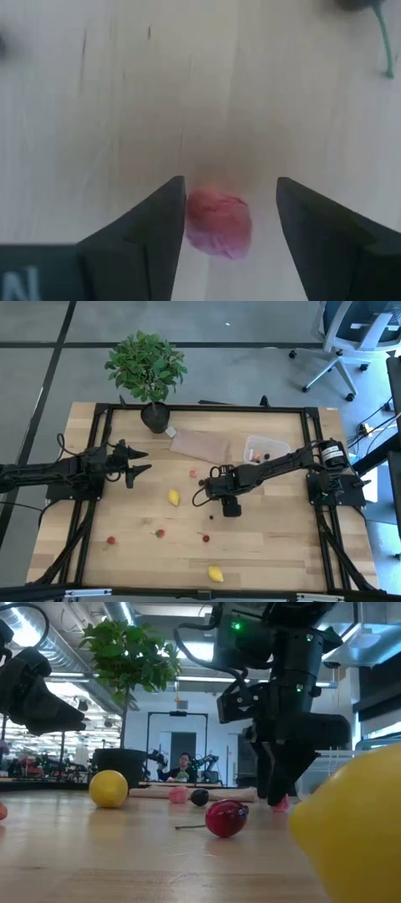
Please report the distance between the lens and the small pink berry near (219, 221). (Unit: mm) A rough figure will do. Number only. 101
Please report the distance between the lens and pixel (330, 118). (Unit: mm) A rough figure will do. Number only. 120
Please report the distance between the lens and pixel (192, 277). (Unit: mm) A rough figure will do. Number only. 125
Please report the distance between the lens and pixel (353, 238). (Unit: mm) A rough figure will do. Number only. 64
